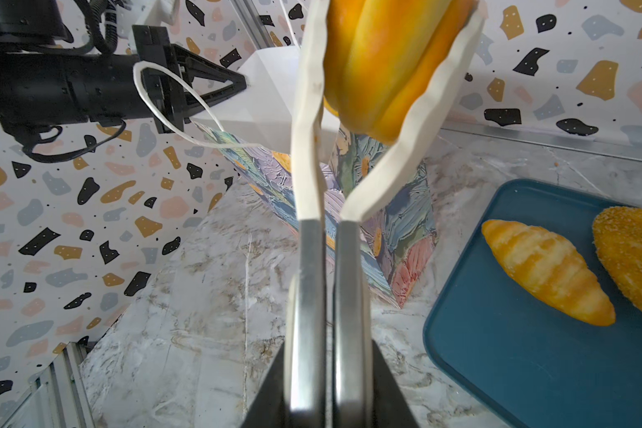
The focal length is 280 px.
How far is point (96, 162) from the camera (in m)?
0.53
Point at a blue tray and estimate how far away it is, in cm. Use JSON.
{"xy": [578, 382], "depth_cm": 26.5}
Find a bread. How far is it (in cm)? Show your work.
Location: (537, 255)
Edge pixels: (531, 294), (571, 244)
Apparent span = √((571 − 531)² + (294 − 244)²) = 64 px
True span ≈ 6.5 cm
Distance = focal length × true span / apparent span = 280 × 6.5 / 64 = 28.4 cm
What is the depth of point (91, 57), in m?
0.25
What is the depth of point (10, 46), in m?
0.22
